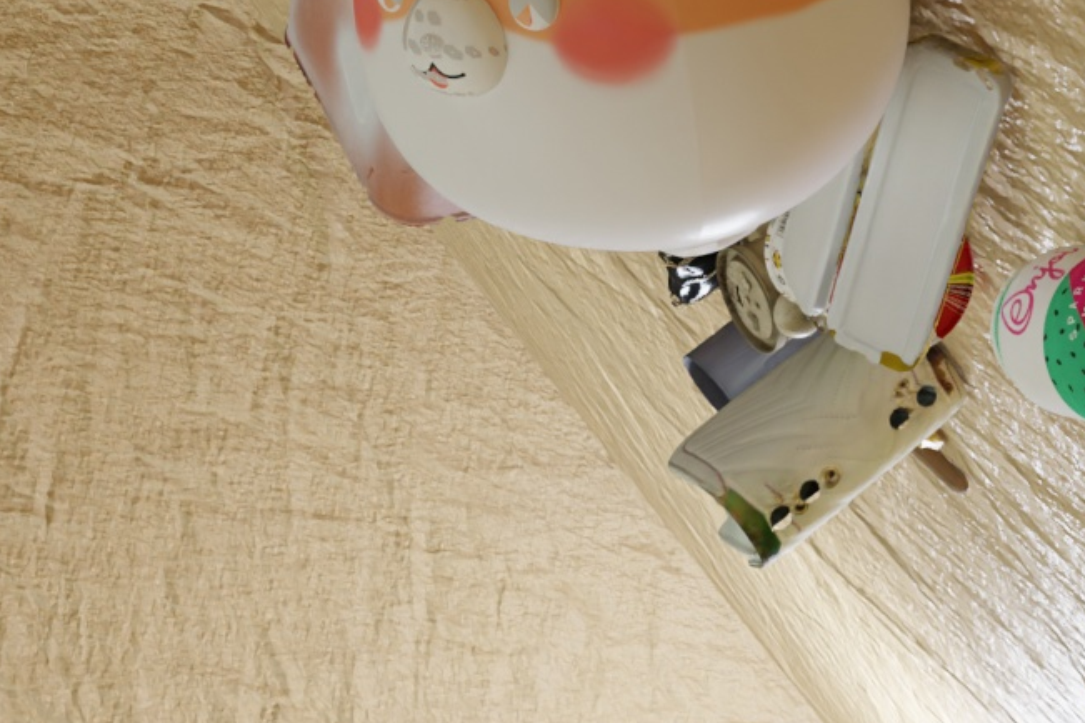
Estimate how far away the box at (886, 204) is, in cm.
84.5
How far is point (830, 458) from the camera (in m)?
1.078
